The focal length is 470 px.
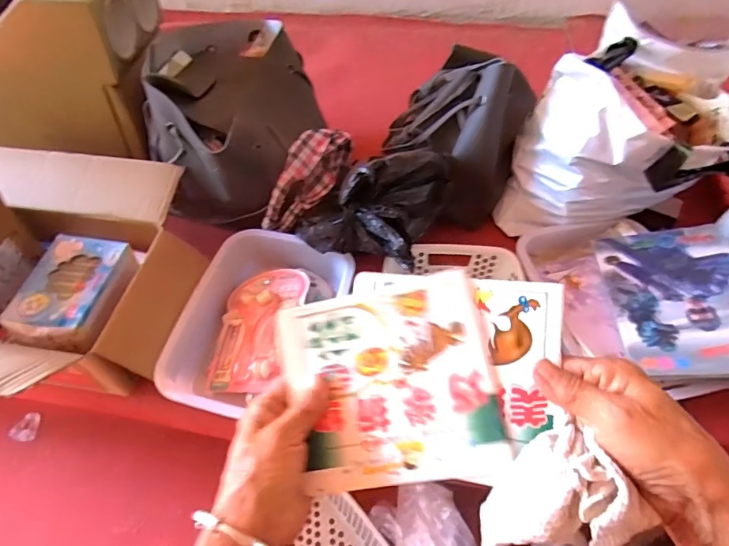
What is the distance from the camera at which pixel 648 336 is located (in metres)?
0.600

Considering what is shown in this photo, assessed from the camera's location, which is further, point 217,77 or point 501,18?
point 501,18

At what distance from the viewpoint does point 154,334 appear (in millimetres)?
648

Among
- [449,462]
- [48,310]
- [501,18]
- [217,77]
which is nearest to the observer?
[449,462]

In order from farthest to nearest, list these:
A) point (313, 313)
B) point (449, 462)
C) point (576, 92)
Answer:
point (576, 92)
point (313, 313)
point (449, 462)

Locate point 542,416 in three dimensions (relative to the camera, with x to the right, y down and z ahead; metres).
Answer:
(0.112, 0.091, 0.299)

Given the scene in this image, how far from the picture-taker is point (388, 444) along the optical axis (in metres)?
0.320

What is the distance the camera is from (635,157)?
644 millimetres

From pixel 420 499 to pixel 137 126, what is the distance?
76.0cm

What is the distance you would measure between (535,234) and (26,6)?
0.810 m

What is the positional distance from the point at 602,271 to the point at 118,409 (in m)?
0.755

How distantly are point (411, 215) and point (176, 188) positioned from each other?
377 millimetres

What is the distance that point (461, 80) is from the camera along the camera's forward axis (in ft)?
2.668

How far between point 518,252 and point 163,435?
63.7 centimetres

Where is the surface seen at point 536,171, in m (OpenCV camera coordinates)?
(0.272, -0.161, 0.753)

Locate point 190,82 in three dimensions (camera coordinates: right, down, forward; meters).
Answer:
(-0.292, -0.320, 0.774)

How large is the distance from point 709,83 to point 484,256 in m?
0.416

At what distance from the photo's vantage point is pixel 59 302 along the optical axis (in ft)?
1.968

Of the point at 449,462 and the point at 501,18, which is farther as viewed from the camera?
the point at 501,18

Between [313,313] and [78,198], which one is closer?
[313,313]

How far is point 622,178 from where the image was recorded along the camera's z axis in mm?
701

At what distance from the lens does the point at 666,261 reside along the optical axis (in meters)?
0.663

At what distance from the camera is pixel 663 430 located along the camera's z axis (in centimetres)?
25.6
